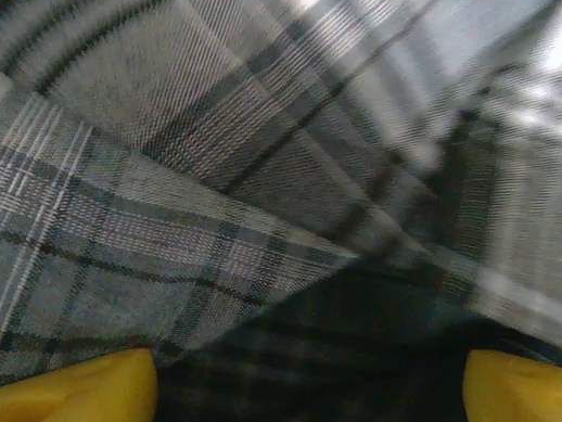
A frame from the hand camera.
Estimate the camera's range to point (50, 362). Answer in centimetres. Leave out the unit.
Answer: 8.6
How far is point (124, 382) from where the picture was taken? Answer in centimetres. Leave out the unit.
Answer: 8.0
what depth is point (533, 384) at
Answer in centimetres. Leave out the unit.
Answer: 7.1
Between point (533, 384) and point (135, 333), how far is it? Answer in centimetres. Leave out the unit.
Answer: 7.7
